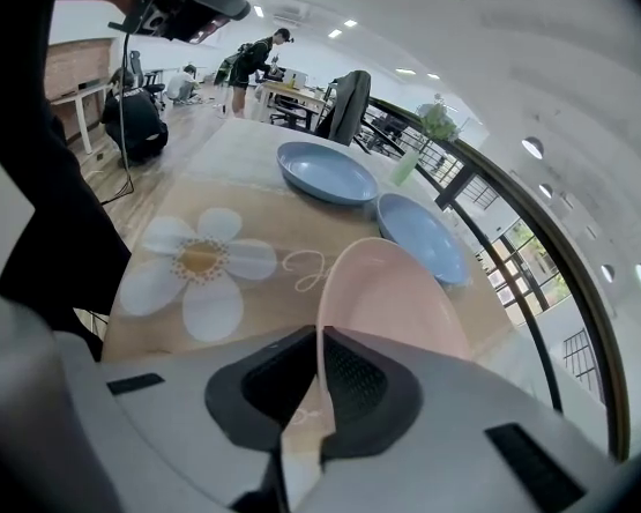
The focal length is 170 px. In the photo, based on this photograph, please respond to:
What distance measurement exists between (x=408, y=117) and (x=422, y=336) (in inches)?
46.55

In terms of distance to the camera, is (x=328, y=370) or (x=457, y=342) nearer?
(x=328, y=370)

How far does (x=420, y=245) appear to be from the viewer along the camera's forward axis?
0.351 m

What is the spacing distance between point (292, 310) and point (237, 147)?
39.1cm

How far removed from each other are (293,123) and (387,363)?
61.39 inches

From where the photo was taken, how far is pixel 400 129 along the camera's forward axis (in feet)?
10.529

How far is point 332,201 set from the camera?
0.312m

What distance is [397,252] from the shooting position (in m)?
0.184

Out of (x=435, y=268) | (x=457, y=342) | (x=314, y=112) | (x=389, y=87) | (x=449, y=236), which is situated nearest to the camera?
(x=457, y=342)

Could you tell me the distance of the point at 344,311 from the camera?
14.9 centimetres

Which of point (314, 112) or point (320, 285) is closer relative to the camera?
point (320, 285)

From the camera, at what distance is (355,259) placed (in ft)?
0.512

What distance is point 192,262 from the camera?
6.75 inches

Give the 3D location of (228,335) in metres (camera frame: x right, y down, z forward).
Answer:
(-0.086, 0.076, 0.148)

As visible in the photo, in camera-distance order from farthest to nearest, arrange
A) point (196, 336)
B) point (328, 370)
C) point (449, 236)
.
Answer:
point (449, 236) → point (196, 336) → point (328, 370)

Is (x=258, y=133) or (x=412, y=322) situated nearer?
(x=412, y=322)

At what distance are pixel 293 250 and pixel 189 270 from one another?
12.9 cm

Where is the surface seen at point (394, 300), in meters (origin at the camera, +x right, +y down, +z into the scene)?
(0.080, 0.049, 0.180)

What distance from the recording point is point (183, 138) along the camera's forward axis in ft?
5.050

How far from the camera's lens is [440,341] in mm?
165

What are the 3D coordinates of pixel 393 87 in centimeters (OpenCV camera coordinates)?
(200.7, -458.2, 330.5)

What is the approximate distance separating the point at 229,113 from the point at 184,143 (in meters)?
1.595

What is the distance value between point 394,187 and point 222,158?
49.9cm
